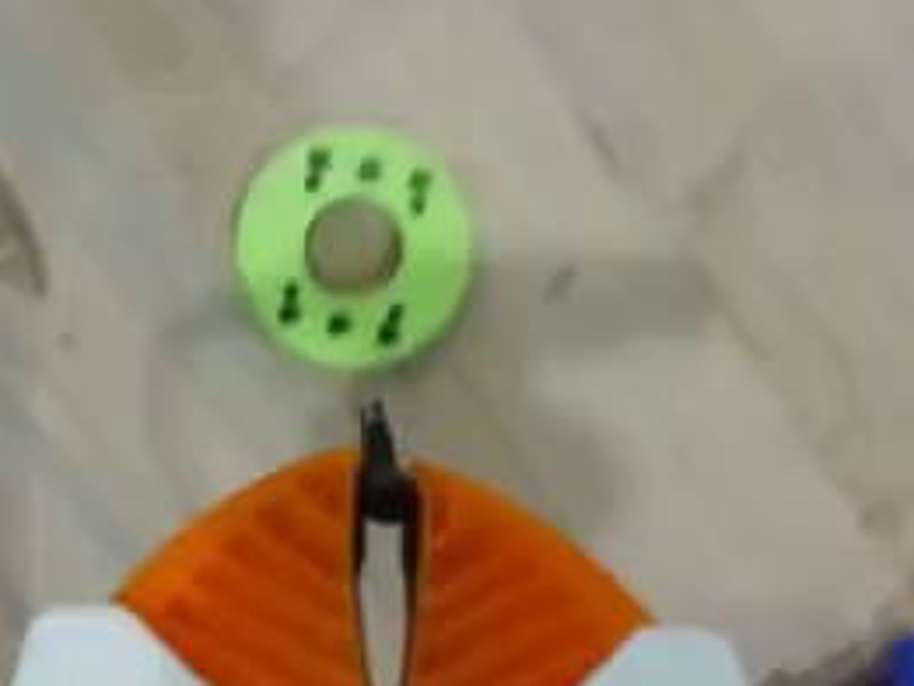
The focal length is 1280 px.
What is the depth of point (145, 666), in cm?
13.2
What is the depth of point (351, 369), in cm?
50.5
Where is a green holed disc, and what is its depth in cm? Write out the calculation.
Pixel: (351, 208)
Edge pixels: (353, 127), (353, 372)
Size in pixels = 372 - 127 = 245 px
Real size ≈ 9.2 cm
Distance from the camera = focal length * real size / size in pixels = 1280 * 9.2 / 245 = 48.1 cm
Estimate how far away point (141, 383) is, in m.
0.503
